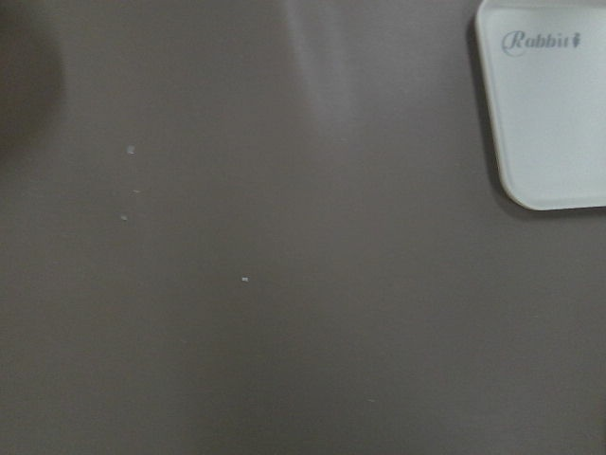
The spot at (x=289, y=124) is at a depth of 40.4 centimeters.
The image puts the spot at (x=78, y=187) at a depth of 37.9 centimeters.
The spot at (x=446, y=221) sits 40.6 centimeters from the camera.
The depth of the spot at (x=490, y=129) is 42.2 centimeters.
